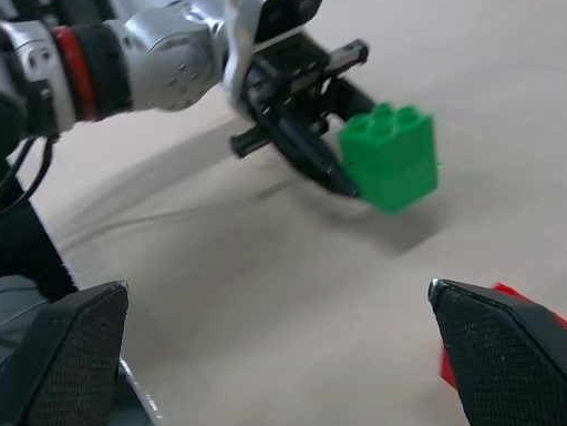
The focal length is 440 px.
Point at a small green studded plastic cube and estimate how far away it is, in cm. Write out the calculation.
Location: (387, 142)
Edges: (383, 103), (395, 212)
Apparent size = sqrt((395 - 383)^2 + (212 - 103)^2) = 110 px
Real size: about 5.4 cm
Depth = focal length * real size / apparent size = 440 * 5.4 / 110 = 21.6 cm
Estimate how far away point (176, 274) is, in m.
0.275
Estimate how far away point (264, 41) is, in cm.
25.5
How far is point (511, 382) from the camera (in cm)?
7.2
